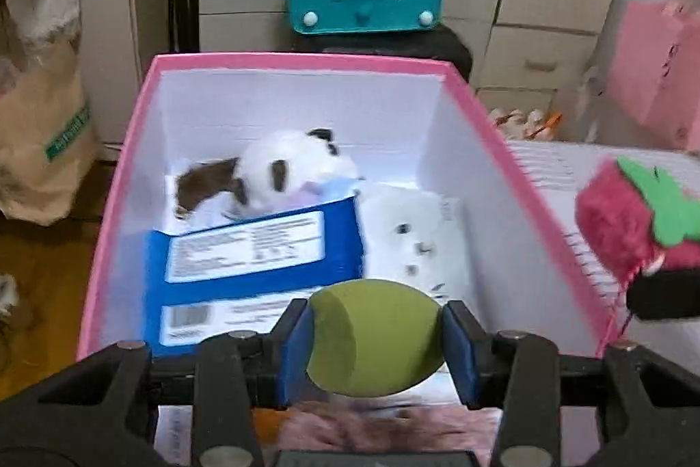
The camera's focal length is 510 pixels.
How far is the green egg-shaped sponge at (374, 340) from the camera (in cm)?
15.7
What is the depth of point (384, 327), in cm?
14.5
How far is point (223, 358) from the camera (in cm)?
9.6
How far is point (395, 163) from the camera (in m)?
0.402
